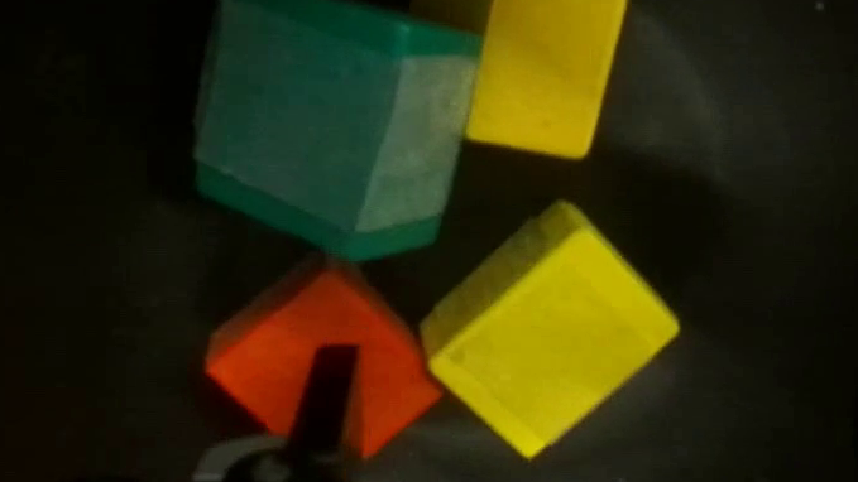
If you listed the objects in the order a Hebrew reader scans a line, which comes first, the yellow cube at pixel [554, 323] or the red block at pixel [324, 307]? The yellow cube
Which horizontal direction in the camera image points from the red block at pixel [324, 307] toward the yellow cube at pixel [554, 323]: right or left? Right
